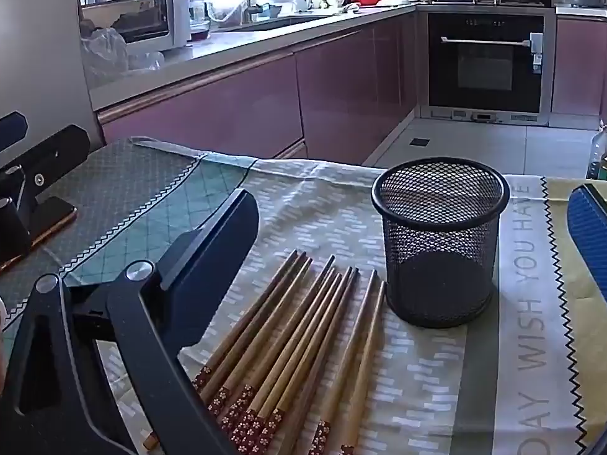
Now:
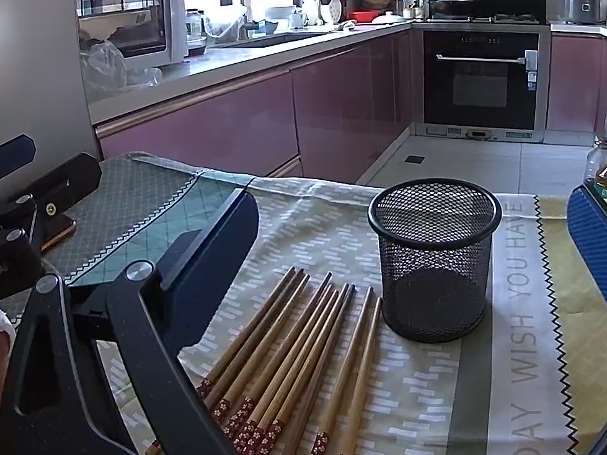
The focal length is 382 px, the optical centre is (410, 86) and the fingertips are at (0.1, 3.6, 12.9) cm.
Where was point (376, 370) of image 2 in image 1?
[380, 356]
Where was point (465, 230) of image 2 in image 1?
[471, 211]
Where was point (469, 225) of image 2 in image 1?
[476, 206]
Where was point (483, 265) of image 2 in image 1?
[490, 248]
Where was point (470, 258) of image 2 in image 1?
[476, 240]
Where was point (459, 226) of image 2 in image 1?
[466, 207]
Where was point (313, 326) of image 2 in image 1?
[315, 312]
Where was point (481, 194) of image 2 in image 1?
[488, 174]
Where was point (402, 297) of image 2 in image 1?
[406, 281]
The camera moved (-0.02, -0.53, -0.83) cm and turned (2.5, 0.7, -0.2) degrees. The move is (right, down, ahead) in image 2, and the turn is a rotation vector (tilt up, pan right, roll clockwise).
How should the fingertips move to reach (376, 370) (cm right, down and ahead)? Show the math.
Match in image 1: (380, 356)
Lens distortion: too large to triangulate
Estimated depth: about 20.2 cm
Right of the camera: about -2.3 cm
Down from the camera: about 18.9 cm
Offset = (right, down, depth) - fingertips = (-2.3, 18.9, 20.2) - (0.1, 3.6, 12.9) = (-2.4, 15.3, 7.3) cm
Would closing now pinch that exact spot? no
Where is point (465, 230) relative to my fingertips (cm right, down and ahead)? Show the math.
Match in image 1: (471, 211)
Lens distortion: small
Without the rotation = (471, 211) rotated by (-2.5, -0.7, 0.2) degrees = (467, 230)
Parallax in x = 467 - 465 = 2 px, too small to triangulate
Estimated depth: about 25.6 cm
Right of the camera: about 3.9 cm
Down from the camera: about 10.2 cm
Offset = (right, down, depth) - fingertips = (3.9, 10.2, 25.6) - (0.1, 3.6, 12.9) = (3.8, 6.6, 12.7) cm
Would closing now pinch that exact spot? no
